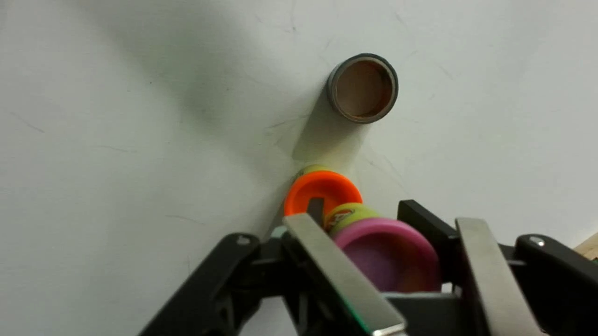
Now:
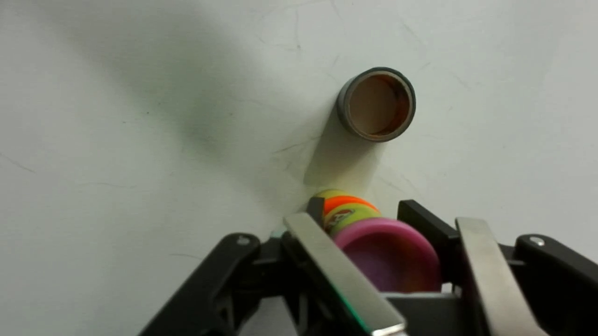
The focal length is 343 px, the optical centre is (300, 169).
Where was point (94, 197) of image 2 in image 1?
[98, 158]
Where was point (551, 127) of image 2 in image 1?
[525, 119]
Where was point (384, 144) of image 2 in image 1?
[367, 126]
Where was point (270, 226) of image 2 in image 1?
[260, 196]
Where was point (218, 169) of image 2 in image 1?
[213, 140]
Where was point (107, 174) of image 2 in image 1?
[111, 138]
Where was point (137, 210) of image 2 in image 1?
[138, 173]
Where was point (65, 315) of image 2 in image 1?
[70, 264]
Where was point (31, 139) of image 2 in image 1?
[42, 101]
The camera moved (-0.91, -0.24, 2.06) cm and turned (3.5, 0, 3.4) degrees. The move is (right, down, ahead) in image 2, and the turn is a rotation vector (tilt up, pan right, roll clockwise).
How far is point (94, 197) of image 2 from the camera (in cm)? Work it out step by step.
In image 1: (98, 158)
Lens distortion: small
Without the rotation = (98, 158) rotated by (-3.5, 0, -3.4) degrees = (98, 191)
Disparity in y = 191 - 197 = -6 px, too small to triangulate
Depth by eye ≈ 24.1 cm
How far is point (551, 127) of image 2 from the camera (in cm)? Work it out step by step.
In image 1: (525, 119)
Lens distortion: small
Without the rotation = (525, 119) rotated by (-3.5, 0, -3.4) degrees = (520, 127)
Disparity in x = 520 - 551 = -31 px
Pixels from centre = 520 - 300 = 220 px
Depth = (focal length × move right - pixels from centre × move ahead) / disparity = (343 × (-0.91) - 220 × 2.06) / (-31) = (-312.13 - 453.2) / (-31) = -765.33 / (-31) = 24.7 cm
